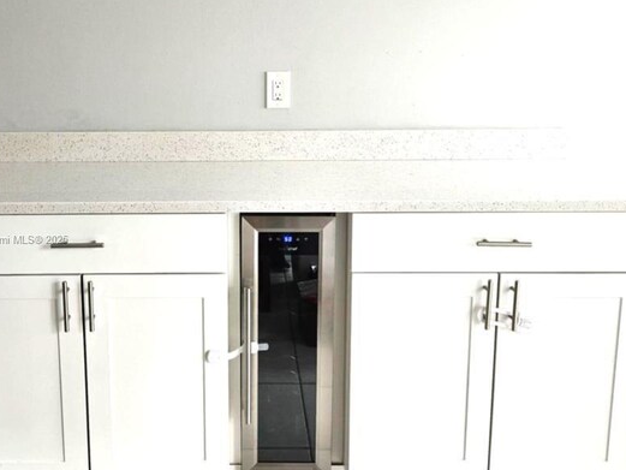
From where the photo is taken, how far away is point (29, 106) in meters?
2.28

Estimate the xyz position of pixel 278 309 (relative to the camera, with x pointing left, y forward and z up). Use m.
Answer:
(0.08, 1.86, -0.18)

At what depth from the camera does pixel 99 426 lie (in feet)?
6.11

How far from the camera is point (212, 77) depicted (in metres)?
2.28

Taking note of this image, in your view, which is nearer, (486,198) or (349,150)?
(486,198)

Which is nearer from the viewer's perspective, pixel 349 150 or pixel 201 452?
pixel 201 452

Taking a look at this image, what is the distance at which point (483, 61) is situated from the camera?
7.55 ft

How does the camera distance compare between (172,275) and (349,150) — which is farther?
(349,150)

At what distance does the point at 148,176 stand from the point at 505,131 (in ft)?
3.39

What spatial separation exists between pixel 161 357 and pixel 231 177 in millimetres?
502

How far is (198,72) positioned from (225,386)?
0.93 metres

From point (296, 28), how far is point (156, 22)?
0.40 metres

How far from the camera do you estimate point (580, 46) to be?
2303 mm

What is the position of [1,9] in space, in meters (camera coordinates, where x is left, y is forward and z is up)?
(0.88, 2.22, 0.64)

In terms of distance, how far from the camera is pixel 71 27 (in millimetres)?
2236

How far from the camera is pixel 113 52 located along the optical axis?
2255 mm

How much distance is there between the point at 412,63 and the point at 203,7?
621mm

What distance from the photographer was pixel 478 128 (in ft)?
7.64

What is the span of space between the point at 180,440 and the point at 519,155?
1.26 metres

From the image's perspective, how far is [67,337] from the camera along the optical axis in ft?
5.95

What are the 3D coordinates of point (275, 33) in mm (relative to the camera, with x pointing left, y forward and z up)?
(107, 2257, 578)
